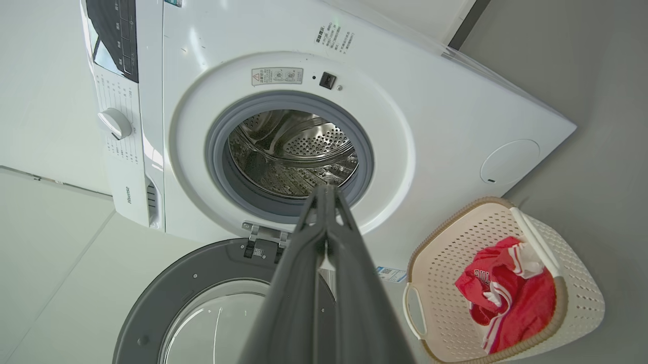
Q: how far past point [339, 54] is point [250, 295], depth-wise
Use m. Roughly is fine.
A: 0.20 m
Q: how far past point [107, 75] is point [35, 179], depth-wise
Use m. Roughly is fine.
A: 0.84 m
Q: Is it more than 0.6 m from the camera to point [70, 191]? Return a boolean.
A: True
